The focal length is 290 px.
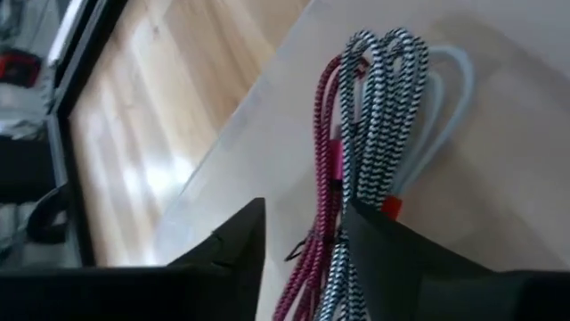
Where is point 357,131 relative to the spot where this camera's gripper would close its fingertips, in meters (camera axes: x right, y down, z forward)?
(0.017, -0.031, 0.002)

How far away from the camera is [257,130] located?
19.9 centimetres

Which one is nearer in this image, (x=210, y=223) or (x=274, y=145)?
(x=274, y=145)

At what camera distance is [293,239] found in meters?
0.17

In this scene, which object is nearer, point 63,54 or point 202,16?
point 202,16

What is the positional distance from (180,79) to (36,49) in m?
4.34

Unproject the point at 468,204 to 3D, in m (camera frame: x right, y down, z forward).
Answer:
(0.078, 0.018, 0.123)

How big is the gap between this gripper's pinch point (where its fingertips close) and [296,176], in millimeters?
68

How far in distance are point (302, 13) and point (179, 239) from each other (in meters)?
0.20

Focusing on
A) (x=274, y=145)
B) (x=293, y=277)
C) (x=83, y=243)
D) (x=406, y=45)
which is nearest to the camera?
(x=406, y=45)

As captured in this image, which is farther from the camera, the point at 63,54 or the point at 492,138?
the point at 63,54

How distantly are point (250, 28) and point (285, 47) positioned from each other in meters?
0.04

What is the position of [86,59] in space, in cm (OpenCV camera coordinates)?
(-26.8, -13.8, 38.2)

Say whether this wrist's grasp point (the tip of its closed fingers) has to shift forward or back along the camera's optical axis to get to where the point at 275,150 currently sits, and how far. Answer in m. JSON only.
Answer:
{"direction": "forward", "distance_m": 0.078}

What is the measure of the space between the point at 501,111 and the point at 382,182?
0.201 feet

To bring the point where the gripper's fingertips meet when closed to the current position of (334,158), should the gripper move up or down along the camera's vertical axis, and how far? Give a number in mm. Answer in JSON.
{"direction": "up", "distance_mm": 21}

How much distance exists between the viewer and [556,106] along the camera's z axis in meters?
0.11

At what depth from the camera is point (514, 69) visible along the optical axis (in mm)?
116

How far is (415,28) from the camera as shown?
140mm

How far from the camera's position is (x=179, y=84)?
26.2cm

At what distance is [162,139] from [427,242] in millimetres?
256

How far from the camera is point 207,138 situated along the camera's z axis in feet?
0.76

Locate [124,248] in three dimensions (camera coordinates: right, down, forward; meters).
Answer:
(-0.172, 0.090, 0.302)

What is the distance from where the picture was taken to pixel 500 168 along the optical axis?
117 mm

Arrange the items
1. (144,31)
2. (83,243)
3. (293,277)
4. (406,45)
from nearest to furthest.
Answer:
(406,45), (293,277), (144,31), (83,243)

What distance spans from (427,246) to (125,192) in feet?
1.05

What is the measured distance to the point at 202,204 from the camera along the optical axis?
228mm
